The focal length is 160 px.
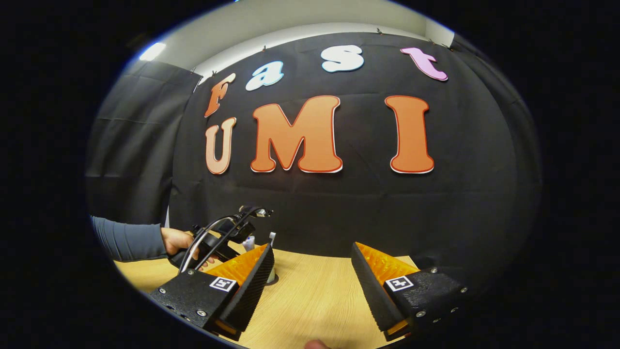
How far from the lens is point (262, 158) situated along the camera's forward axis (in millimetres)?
571

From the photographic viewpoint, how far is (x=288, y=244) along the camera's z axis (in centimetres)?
57.4

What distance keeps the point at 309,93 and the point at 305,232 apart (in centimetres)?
58.6

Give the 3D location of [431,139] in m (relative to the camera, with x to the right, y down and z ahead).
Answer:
(0.370, -0.139, 0.356)

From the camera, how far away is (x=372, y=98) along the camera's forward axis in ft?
1.357

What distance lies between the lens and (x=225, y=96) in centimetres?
69.4

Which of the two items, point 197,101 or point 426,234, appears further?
point 197,101

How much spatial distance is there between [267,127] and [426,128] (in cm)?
56.6

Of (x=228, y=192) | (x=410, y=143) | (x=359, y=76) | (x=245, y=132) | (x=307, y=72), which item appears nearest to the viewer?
(x=410, y=143)

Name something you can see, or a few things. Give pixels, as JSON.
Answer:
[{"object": "bench", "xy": [315, 300]}]

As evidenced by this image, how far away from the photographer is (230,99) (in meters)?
0.670

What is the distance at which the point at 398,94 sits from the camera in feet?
1.245

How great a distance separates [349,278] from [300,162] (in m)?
0.461

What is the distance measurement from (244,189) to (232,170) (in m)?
0.118

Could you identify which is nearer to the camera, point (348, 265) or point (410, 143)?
point (410, 143)

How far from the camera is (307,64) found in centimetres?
49.9

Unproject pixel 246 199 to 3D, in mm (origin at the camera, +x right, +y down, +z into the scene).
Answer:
(-281, 102, 619)

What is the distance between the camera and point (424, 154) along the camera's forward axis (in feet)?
1.218
